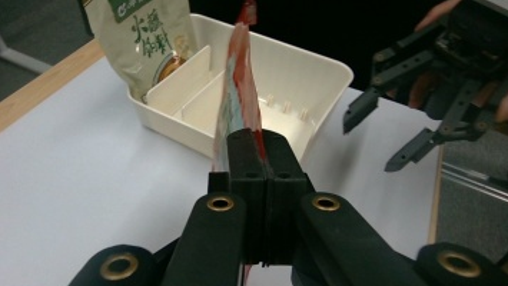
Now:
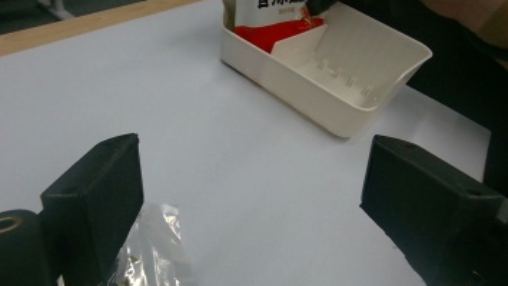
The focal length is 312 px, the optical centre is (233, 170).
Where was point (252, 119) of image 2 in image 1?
[183, 192]
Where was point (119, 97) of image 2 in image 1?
[39, 213]
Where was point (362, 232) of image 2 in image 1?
out of view
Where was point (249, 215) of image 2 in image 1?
out of view
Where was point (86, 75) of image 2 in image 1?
[2, 194]
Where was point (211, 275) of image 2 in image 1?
out of view
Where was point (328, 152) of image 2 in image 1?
hidden
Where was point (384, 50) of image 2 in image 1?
[307, 73]
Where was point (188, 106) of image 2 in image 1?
[113, 199]
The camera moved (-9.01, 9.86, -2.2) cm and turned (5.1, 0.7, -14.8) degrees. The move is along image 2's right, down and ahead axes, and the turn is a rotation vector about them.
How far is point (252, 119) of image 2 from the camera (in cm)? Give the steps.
Same point in image 1: (183, 192)
Lens distortion: small
Corrected for the turn = (183, 192) rotated by (-5.1, -0.7, 14.8) degrees = (171, 206)
Parallax in y = 206 - 119 = 87 px
Pixels from centre = 206 - 170 = 36 px
Depth = (focal length × move down - pixels from centre × move ahead) / parallax = (312 × 9.86 - 36 × (-2.2)) / 87 = (3076.32 - (-79.2)) / 87 = 3155.52 / 87 = 36.3 cm
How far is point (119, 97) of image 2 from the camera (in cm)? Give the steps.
Same point in image 1: (39, 213)
Lens distortion: small
Corrected for the turn = (39, 213) rotated by (-5.1, -0.7, 14.8) degrees = (24, 189)
Parallax in x = 24 - 119 = -95 px
Pixels from centre = 24 - 233 = -209 px
Depth = (focal length × move right - pixels from centre × move ahead) / parallax = (312 × (-9.01) - (-209) × (-2.2)) / (-95) = (-2811.12 - 459.8) / (-95) = -3270.92 / (-95) = 34.4 cm
